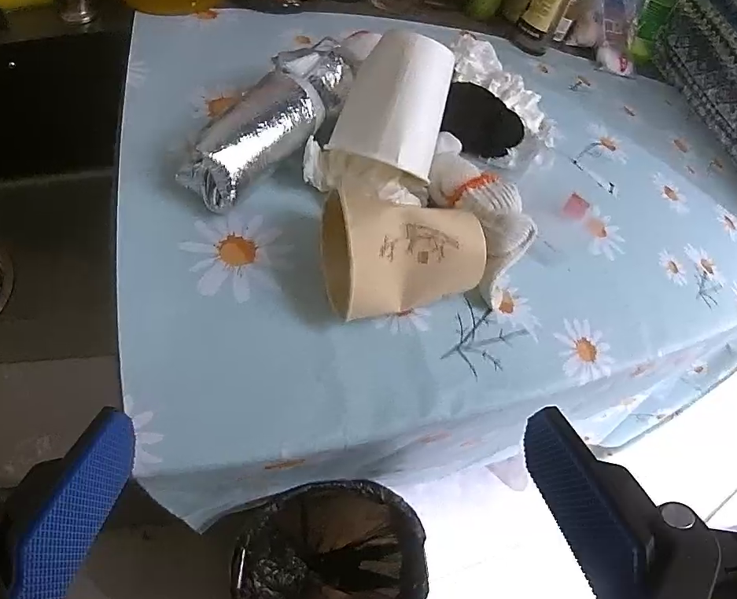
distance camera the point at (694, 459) It's about 133.3 centimeters away.
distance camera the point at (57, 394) It's about 21.1 centimeters away.
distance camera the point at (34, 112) It's about 39.1 centimeters away.
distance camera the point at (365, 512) It's about 60.7 centimeters away.
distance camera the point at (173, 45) It's about 36.3 centimeters away.
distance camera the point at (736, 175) It's about 60.9 centimeters away.
